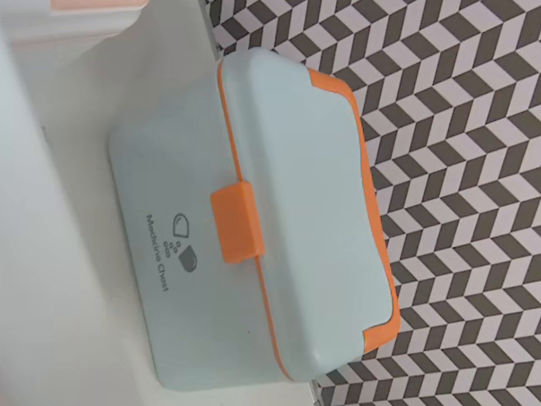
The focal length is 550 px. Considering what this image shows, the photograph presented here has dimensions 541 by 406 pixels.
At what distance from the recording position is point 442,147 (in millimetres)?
568

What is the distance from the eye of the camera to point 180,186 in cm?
41.1

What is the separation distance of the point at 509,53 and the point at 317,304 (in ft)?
1.01

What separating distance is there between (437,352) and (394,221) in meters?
0.15

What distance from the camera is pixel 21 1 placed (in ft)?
0.78

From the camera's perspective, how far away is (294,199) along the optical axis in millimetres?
378

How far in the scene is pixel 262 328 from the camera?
14.65 inches

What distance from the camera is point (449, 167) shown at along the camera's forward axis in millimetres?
567

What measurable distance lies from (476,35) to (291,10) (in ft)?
0.66

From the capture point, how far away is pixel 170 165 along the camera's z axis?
16.35 inches

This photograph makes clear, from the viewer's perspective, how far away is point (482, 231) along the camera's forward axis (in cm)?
55.8

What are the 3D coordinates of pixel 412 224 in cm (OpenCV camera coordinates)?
(15.4, 2.6, 59.7)

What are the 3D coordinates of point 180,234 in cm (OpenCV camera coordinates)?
(-6.5, 2.5, 41.4)

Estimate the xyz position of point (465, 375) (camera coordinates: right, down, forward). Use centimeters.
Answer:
(21.7, 18.2, 59.0)

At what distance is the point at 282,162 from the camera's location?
0.38m

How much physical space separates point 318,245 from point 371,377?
0.33m
